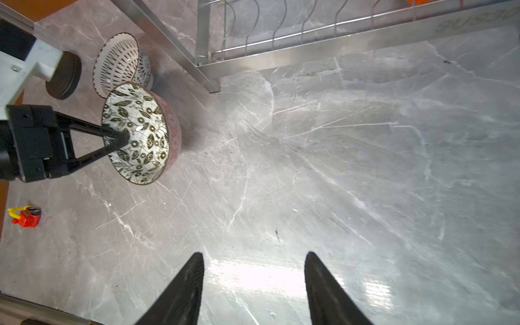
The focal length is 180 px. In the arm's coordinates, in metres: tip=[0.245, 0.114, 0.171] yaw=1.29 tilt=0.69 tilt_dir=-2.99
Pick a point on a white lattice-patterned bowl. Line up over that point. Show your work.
White lattice-patterned bowl: pixel (117, 64)
Going straight down, the gripper lands at: (295, 218)
Gap right in the picture ≈ -0.324 m
Gap up in the picture ≈ 0.255 m
Picture right, in the arm's axes = (cos(yaw), sin(yaw)) = (cos(1.29), sin(1.29)) = (0.277, 0.961)
Picture up, in the arm's axes = (-sin(yaw), cos(yaw)) = (-0.961, 0.277)
Move = gap right * picture right + gap up * picture up = -0.324 * (0.277, 0.961) + 0.255 * (-0.961, 0.277) = (-0.335, -0.241) m
New position = tip + move = (0.245, 0.114) + (-0.335, -0.241) = (-0.090, -0.127) m
Distance to move = sqrt((-0.335)^2 + (-0.241)^2) = 0.413 m
Lined up to begin with (within 0.02 m)? 0.413 >= 0.02, so no
